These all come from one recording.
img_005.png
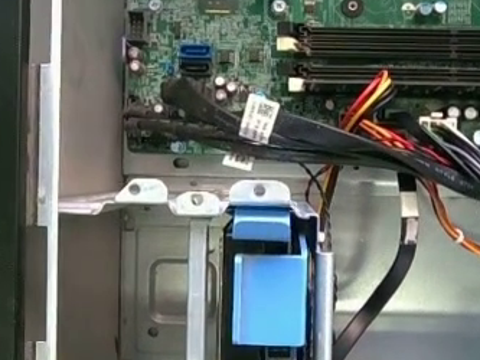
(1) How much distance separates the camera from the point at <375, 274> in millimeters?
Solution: about 319 millimeters
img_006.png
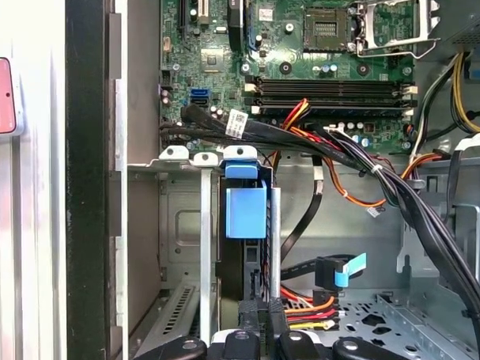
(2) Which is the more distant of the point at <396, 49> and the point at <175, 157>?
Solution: the point at <396, 49>
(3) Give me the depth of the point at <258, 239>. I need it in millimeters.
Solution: about 168 millimeters
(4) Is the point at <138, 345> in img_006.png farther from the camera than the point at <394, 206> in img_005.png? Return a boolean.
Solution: false
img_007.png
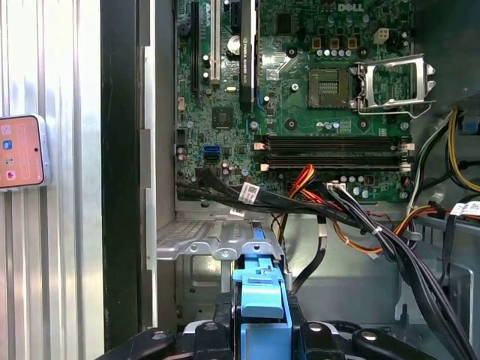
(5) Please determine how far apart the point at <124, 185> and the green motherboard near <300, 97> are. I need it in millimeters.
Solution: about 217 millimeters
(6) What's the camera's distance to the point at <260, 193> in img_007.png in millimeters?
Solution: about 238 millimeters
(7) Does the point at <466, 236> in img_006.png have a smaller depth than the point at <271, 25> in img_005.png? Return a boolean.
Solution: true
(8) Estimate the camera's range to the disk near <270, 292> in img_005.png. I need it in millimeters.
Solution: about 165 millimeters
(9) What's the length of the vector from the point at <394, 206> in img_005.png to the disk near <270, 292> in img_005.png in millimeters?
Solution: about 172 millimeters
